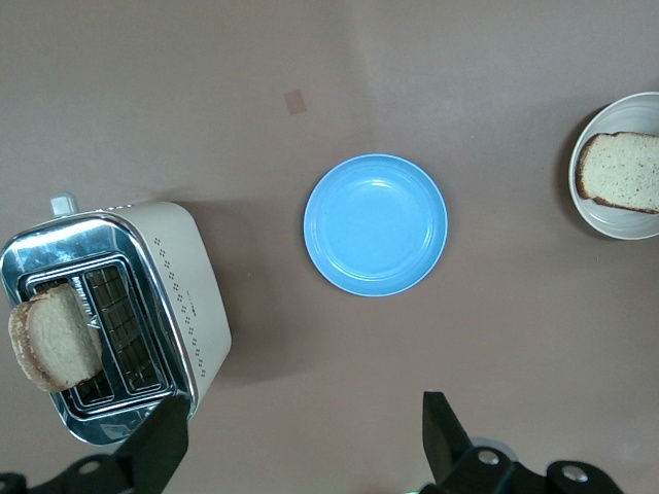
the blue plate physical width = 199 mm.
the slice at [619, 164] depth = 549 mm.
the toaster distance from lens = 393 mm.
